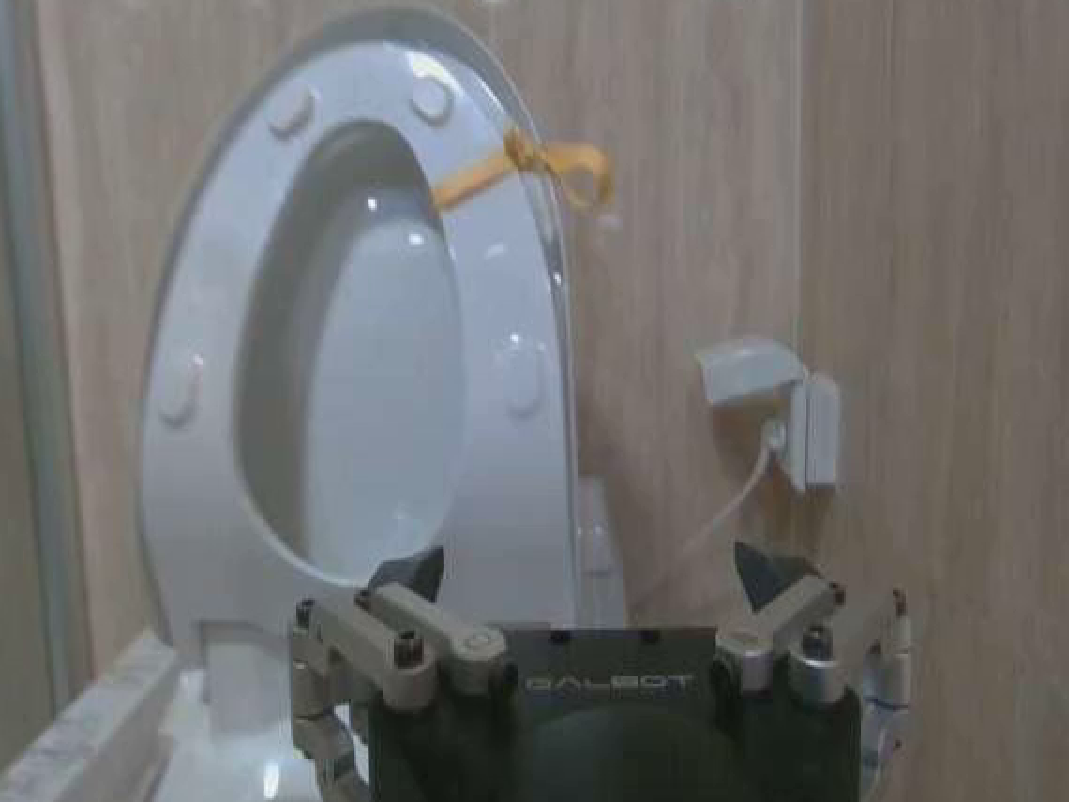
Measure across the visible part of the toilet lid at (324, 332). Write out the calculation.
True span ≈ 33.5 cm
Endpoints: (153, 343), (565, 318)
Apparent span = sqrt((565 - 153)^2 + (343 - 318)^2) = 413 px
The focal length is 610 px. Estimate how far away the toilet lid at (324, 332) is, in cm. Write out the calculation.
Depth = focal length * true span / apparent span = 610 * 33.5 / 413 = 49.5 cm
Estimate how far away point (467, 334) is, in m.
0.46
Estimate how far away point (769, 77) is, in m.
0.76
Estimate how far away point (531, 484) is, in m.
0.44
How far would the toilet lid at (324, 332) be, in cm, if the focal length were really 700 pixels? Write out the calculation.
Depth = focal length * true span / apparent span = 700 * 33.5 / 413 = 56.8 cm
